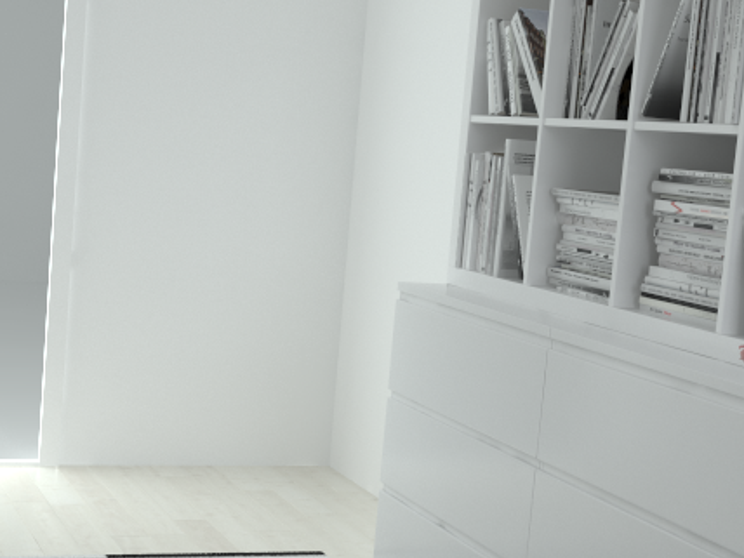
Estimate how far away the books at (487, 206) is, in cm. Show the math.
Endpoints: (495, 153), (480, 271)
True size ≈ 29.8 cm
Size in pixels = √((495 − 480)² + (271 − 153)²) = 119 px
Focal length ≈ 1540 px
Distance from the camera = focal length × true size ÷ size in pixels = 1540 × 29.8 ÷ 119 = 385.6 cm
